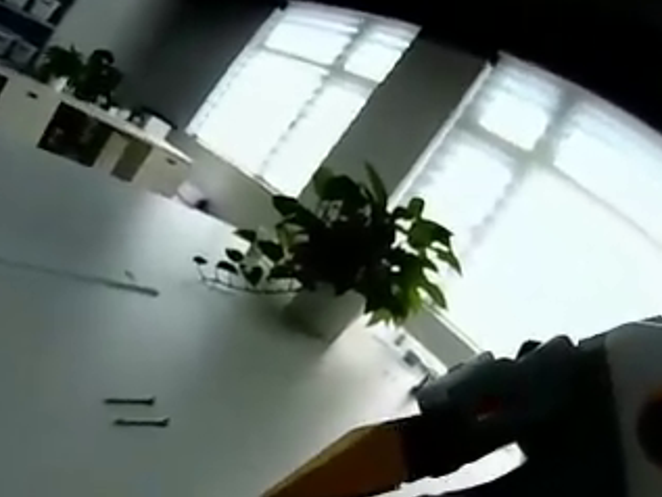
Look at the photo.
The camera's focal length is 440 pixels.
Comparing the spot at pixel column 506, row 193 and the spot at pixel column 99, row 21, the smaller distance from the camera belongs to the spot at pixel column 506, row 193.
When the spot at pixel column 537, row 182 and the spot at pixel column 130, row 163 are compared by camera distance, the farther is the spot at pixel column 130, row 163.
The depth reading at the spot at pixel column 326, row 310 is 3 feet.
